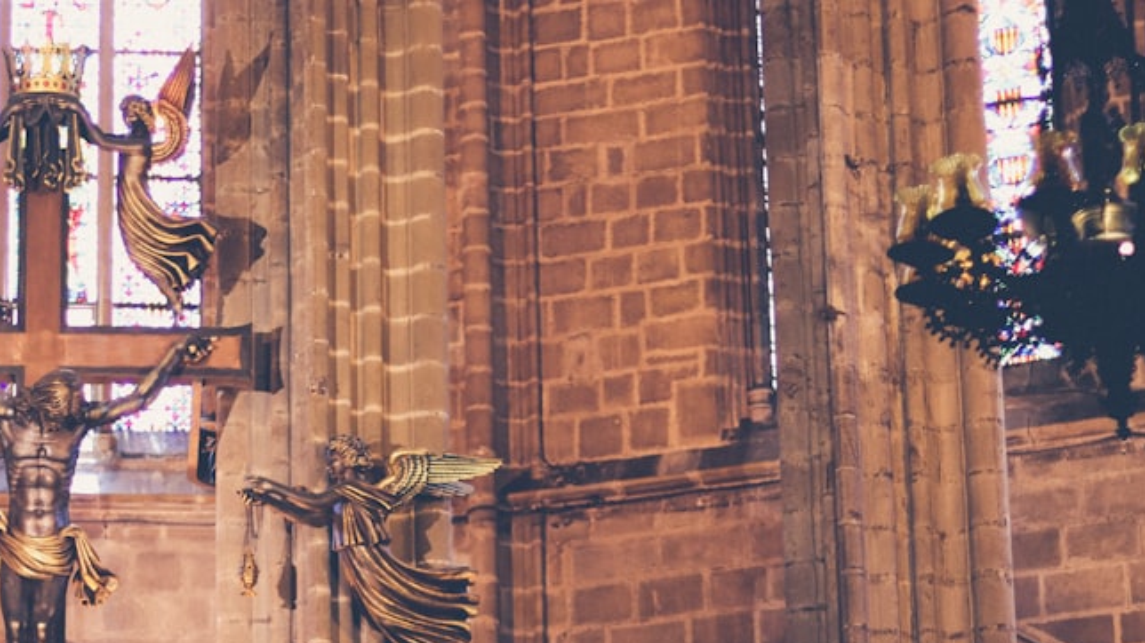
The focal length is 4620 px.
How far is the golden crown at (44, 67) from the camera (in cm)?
1898.4
